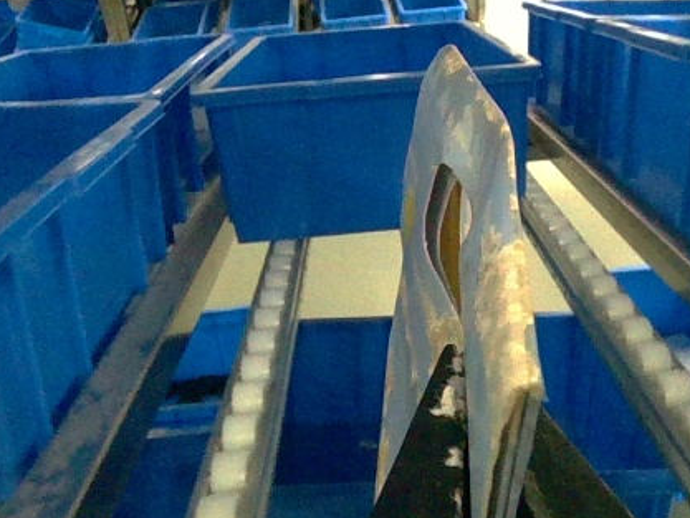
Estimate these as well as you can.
Estimate the camera's range to pixel (67, 350).
Looks like 45.3 centimetres.

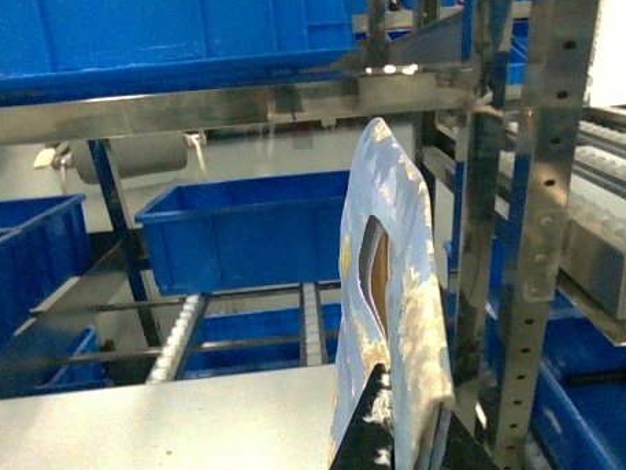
Estimate the camera's range to pixel (100, 284).
Looks like 117.0 centimetres.

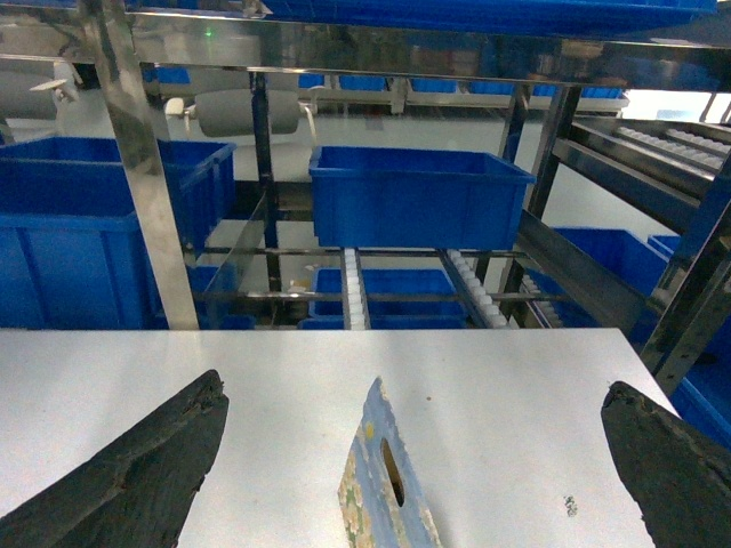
Estimate the camera's range to pixel (294, 497).
Looks like 40.3 centimetres.

